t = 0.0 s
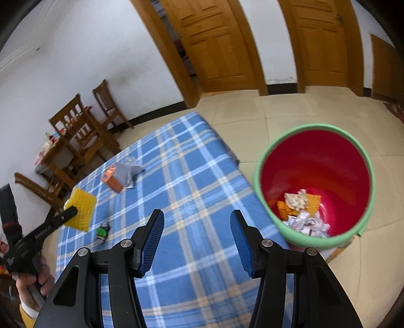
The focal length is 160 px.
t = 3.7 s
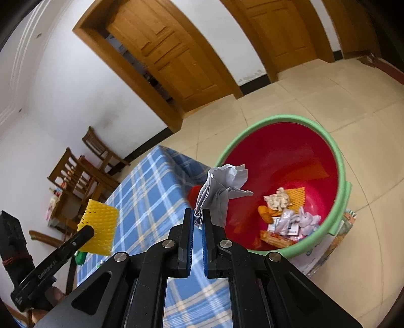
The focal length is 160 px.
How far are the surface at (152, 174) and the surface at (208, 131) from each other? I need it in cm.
Measured point to point, the surface at (152, 174) and the surface at (208, 131) are 119.0 centimetres apart.
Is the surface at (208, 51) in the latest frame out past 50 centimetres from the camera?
Yes.
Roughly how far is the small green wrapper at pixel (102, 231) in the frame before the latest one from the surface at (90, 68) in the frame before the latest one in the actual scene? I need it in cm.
Straight-line distance, the small green wrapper at pixel (102, 231) in the frame before the latest one to the surface at (90, 68) in the frame before the latest one: 243.8 centimetres.
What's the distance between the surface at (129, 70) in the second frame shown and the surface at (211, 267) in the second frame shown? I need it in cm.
The actual distance between the surface at (129, 70) in the second frame shown and the surface at (211, 267) in the second frame shown is close to 196.4 centimetres.
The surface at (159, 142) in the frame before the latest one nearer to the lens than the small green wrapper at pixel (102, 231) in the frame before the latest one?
No.
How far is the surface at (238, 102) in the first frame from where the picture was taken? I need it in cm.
Looking through the camera, the surface at (238, 102) in the first frame is about 152.9 centimetres away.
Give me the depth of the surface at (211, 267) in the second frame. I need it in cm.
The surface at (211, 267) in the second frame lies at roughly 6.3 centimetres from the camera.
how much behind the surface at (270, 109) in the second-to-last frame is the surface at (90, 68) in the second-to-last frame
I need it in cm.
Taking the surface at (270, 109) in the second-to-last frame as the reference, the surface at (90, 68) in the second-to-last frame is farther away by 21.5 centimetres.
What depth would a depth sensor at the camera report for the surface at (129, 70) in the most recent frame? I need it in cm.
The range from the camera to the surface at (129, 70) in the most recent frame is 138.0 centimetres.
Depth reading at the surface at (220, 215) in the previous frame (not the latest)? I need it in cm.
From the lens, the surface at (220, 215) in the previous frame (not the latest) is about 20.3 centimetres away.
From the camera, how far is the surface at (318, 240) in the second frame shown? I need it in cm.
Measured from the camera, the surface at (318, 240) in the second frame shown is 13.1 centimetres away.
